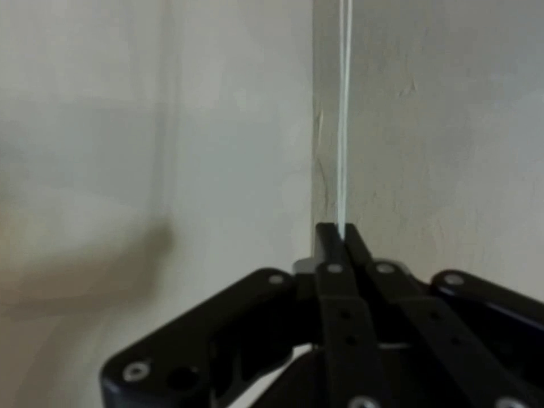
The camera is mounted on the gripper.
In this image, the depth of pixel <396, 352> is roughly 95 millimetres.
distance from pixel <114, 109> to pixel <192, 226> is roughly 100 millimetres
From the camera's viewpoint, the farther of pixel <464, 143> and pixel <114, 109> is pixel <464, 143>.
